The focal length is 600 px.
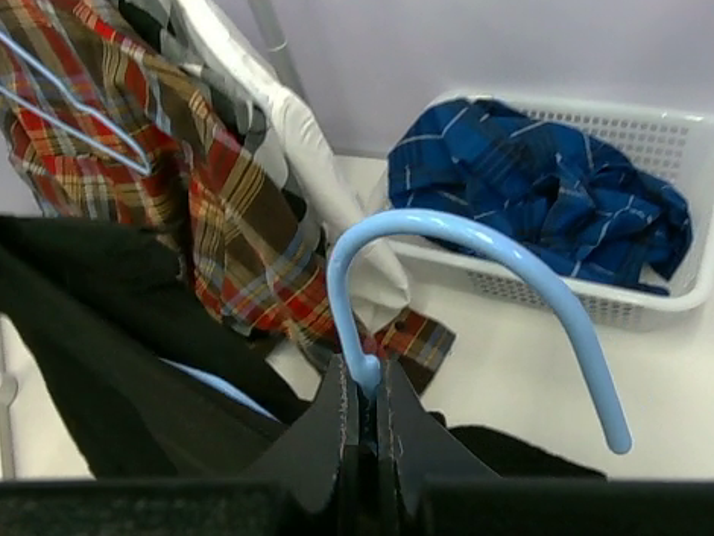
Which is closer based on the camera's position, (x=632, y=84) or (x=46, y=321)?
(x=46, y=321)

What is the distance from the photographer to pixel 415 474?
0.077 metres

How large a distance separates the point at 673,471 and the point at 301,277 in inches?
14.65

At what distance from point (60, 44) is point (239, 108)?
0.596 feet

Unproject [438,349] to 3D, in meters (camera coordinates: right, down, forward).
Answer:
(0.087, 0.088, 0.635)

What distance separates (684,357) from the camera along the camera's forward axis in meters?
0.573

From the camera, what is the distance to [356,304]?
675 mm

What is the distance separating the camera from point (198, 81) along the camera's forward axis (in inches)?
17.63

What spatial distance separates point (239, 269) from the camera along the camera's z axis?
1.806 ft

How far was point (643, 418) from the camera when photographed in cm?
54.6

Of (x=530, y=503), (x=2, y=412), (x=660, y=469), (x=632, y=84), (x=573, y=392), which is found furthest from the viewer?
(x=2, y=412)

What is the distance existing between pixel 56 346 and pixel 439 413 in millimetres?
398

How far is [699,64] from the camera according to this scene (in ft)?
1.987

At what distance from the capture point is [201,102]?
1.321 feet

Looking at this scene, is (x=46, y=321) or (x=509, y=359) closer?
(x=46, y=321)

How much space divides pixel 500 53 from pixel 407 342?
0.352 metres

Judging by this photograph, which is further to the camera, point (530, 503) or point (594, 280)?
point (594, 280)

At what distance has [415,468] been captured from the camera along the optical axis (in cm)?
8.0

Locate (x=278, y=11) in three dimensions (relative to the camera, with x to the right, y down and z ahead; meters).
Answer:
(-0.100, -0.327, 0.773)

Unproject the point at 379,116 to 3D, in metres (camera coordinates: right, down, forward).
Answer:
(0.031, -0.214, 0.847)

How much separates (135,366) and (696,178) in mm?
613

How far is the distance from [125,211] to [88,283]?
361mm

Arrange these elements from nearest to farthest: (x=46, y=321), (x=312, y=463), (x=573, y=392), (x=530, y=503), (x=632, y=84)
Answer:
(x=530, y=503) → (x=312, y=463) → (x=46, y=321) → (x=573, y=392) → (x=632, y=84)
